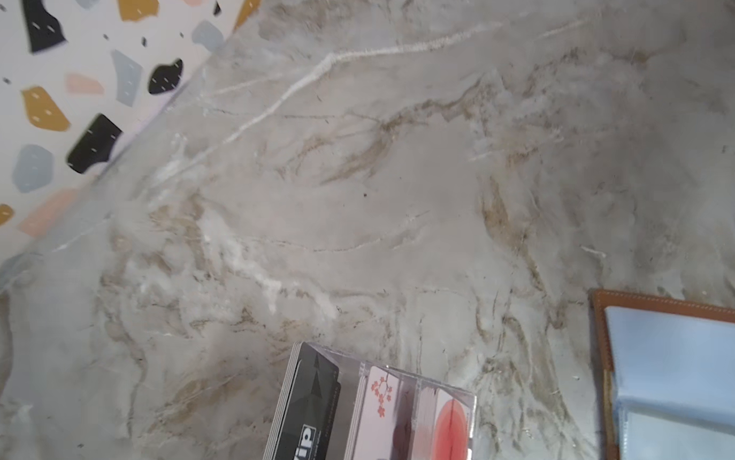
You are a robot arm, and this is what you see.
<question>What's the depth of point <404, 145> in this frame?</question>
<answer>0.346 m</answer>
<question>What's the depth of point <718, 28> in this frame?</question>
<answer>0.439 m</answer>
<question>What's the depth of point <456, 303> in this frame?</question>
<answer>0.279 m</answer>
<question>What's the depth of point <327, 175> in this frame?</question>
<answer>0.324 m</answer>
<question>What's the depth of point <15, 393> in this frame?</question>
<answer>0.214 m</answer>
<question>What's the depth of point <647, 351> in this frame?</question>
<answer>0.264 m</answer>
